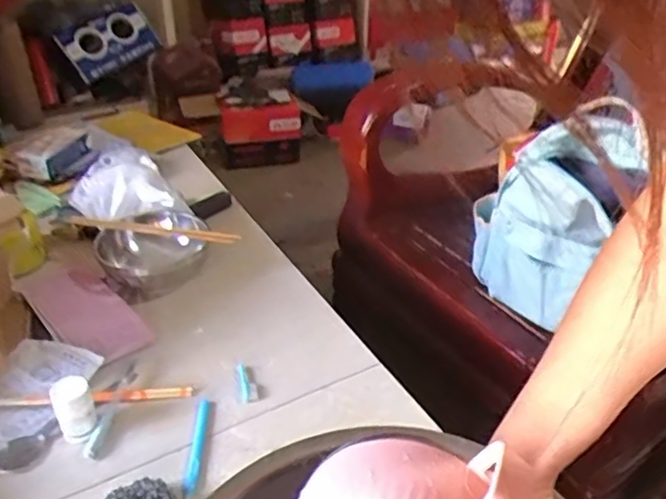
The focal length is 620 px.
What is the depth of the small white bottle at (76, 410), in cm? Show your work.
Endpoints: (63, 377), (84, 441)
True size ≈ 6.6 cm
Size in pixels = sqrt((84 - 63)^2 + (441 - 377)^2) = 67 px
Depth = focal length * true size / size in pixels = 620 * 6.6 / 67 = 61.1 cm
